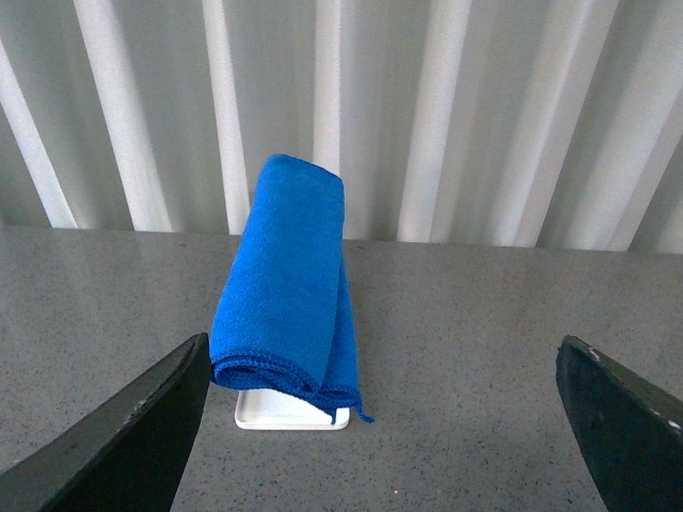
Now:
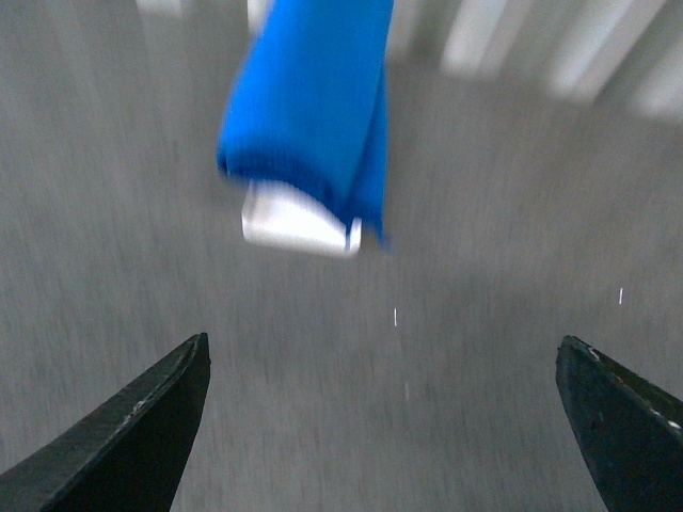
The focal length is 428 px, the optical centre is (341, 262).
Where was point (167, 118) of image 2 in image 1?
[160, 334]
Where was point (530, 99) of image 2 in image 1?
[480, 256]
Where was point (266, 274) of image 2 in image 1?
[262, 471]
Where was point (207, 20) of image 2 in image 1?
[193, 244]
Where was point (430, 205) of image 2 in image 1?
[410, 369]
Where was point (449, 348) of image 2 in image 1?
out of view
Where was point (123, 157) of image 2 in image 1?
[121, 377]
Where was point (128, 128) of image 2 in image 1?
[126, 349]
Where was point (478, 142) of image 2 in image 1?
[442, 302]
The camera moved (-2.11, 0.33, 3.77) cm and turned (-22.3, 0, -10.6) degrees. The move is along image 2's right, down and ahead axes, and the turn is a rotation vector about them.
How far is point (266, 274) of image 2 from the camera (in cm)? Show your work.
Same point in image 1: (262, 471)
Lens distortion: small
Without the rotation = (262, 471) rotated by (22.3, 0, 10.6) degrees = (250, 275)
Shift in x = 250 - 266 = -16 px
Pixels from centre = 250 - 341 = -91 px
Depth = (focal length * move right - pixels from centre * move ahead) / shift = (428 * (-2.11) - (-91) * 3.77) / (-16) = (-903.08 - (-343.07)) / (-16) = -560.01 / (-16) = 35.0 cm
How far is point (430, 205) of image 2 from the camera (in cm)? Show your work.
Same point in image 1: (410, 369)
Lens distortion: small
Without the rotation = (410, 369) rotated by (22.3, 0, 10.6) degrees = (403, 211)
Shift in x = 403 - 430 = -27 px
Pixels from centre = 403 - 341 = 62 px
Depth = (focal length * move right - pixels from centre * move ahead) / shift = (428 * (-2.11) - 62 * 3.77) / (-27) = (-903.08 - 233.74) / (-27) = -1136.82 / (-27) = 42.1 cm
